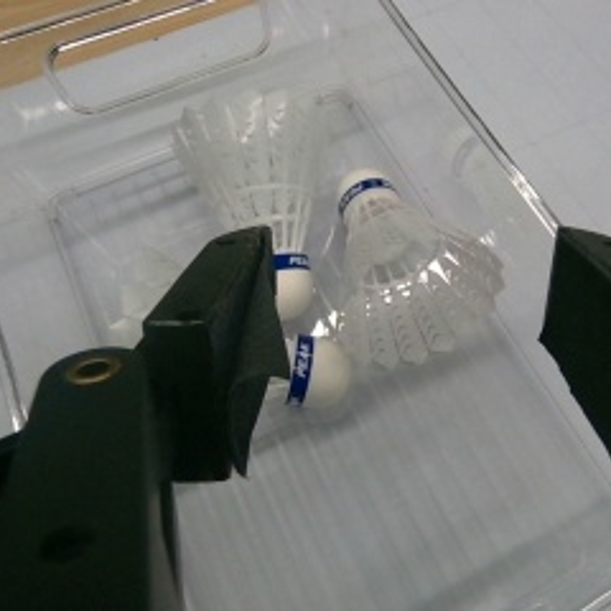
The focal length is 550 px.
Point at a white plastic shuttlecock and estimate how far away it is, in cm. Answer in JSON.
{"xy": [423, 271], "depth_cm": 21.3}
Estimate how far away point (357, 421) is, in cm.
21.2
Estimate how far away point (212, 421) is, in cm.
8.2
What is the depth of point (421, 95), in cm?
27.9
